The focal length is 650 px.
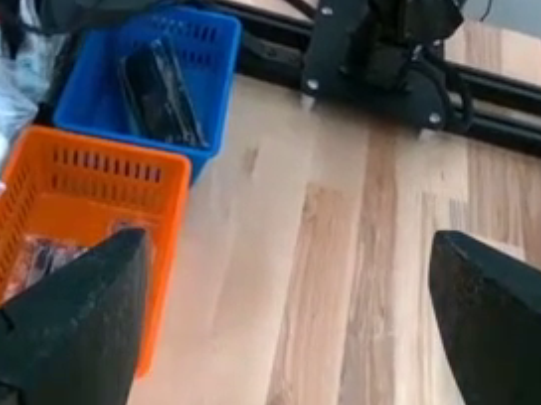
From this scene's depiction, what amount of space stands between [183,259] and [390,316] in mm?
146

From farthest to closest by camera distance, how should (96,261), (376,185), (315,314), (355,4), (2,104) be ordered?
(355,4)
(376,185)
(315,314)
(2,104)
(96,261)

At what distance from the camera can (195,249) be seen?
1.486 feet

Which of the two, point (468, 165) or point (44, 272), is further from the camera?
point (468, 165)

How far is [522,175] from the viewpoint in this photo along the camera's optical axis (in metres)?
0.563

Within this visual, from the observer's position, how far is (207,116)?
480 millimetres

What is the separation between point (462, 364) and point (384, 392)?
0.340m

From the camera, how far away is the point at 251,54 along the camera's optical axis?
1.817ft

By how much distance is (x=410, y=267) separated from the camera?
48.3cm

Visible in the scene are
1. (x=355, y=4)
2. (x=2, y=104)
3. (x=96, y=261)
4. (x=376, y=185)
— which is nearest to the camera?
(x=96, y=261)

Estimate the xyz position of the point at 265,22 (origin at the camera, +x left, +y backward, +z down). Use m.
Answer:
(0.005, -0.586, -0.167)

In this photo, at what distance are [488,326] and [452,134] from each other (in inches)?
20.00

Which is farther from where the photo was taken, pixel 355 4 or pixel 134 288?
pixel 355 4

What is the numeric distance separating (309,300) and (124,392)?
1.183 ft

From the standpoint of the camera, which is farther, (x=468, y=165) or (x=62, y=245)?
(x=468, y=165)

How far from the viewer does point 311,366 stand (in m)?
0.422

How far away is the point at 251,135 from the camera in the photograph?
0.525 m

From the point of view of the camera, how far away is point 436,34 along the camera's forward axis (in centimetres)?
50.1

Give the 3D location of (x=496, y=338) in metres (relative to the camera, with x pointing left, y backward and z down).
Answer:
(-0.029, -0.088, 0.018)

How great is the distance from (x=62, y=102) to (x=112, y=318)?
37.5 centimetres

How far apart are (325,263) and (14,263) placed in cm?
21.1

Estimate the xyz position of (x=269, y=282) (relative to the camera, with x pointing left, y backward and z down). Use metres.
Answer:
(0.001, -0.450, 0.054)

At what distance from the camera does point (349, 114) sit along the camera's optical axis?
56.4 centimetres
